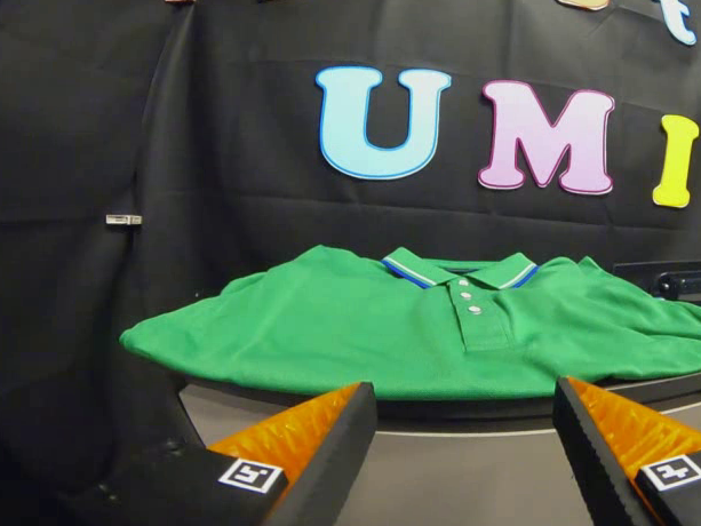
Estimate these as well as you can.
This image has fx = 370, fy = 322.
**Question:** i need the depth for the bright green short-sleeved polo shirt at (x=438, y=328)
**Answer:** 24.3 cm

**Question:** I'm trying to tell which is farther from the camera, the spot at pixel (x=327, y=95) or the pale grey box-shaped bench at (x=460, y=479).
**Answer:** the spot at pixel (x=327, y=95)

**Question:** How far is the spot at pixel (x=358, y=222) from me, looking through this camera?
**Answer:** 89.7 cm

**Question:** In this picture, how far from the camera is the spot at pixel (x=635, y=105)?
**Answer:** 71.5 cm

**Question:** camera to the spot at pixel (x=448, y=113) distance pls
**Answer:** 81.6 cm

